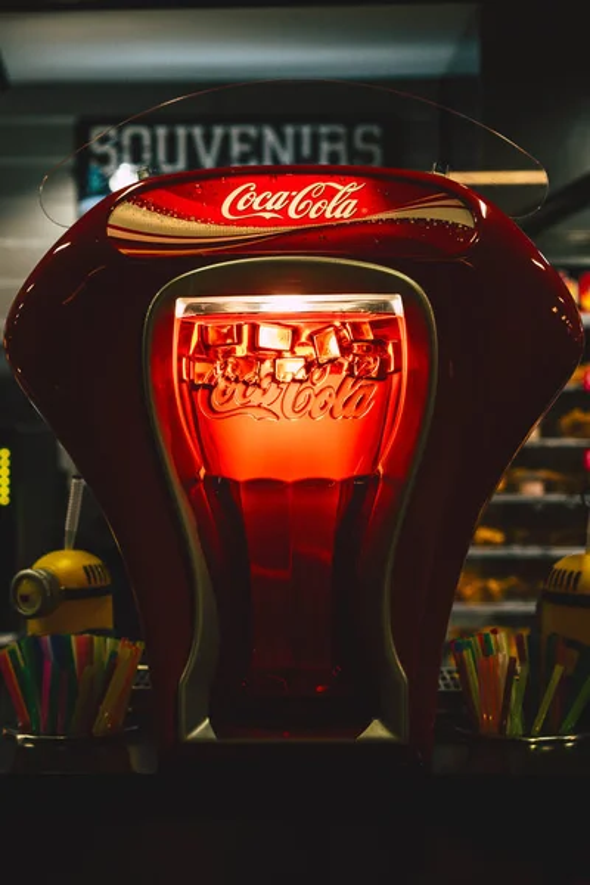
(1) depth from camera for the green straw located at column 547, row 699
Report lengths in m. Tell me briefly.
Solution: Maybe 2.10m.
(2) what depth is the drinking straw located at column 533, row 676 at
Report lengths in m. Answer in a sentence.
Solution: The camera is 2.20m from the drinking straw located at column 533, row 676.
